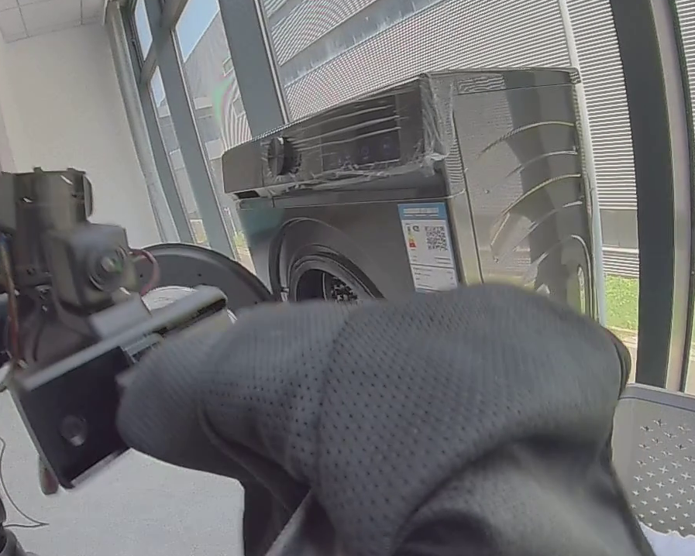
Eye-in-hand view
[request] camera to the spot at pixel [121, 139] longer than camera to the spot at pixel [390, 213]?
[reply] Yes
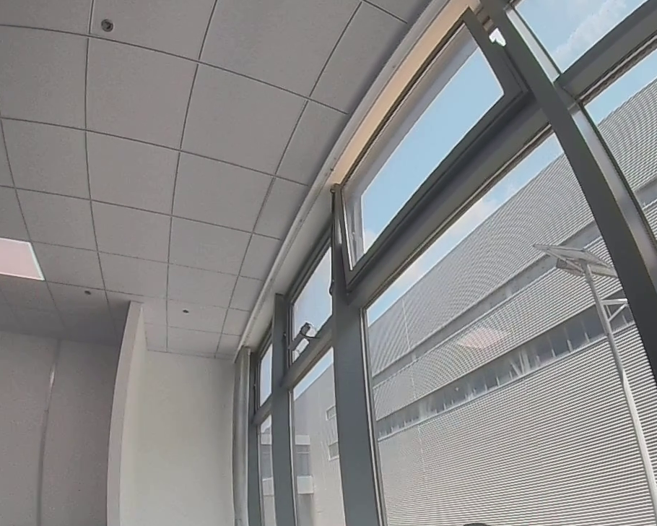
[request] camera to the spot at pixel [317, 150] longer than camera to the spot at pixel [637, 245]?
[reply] Yes
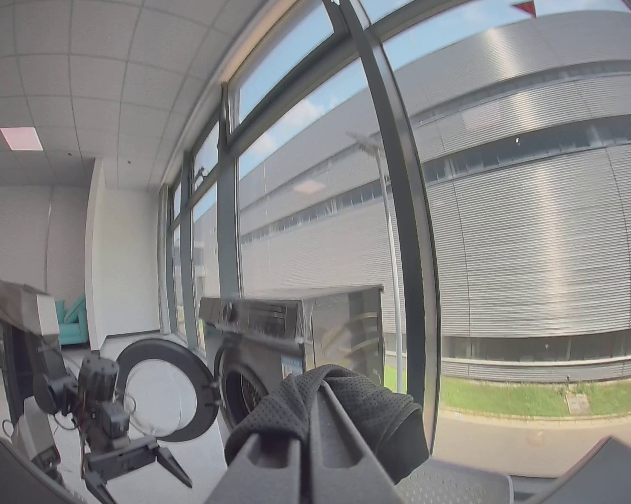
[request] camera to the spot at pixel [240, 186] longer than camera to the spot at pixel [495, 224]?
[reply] Yes
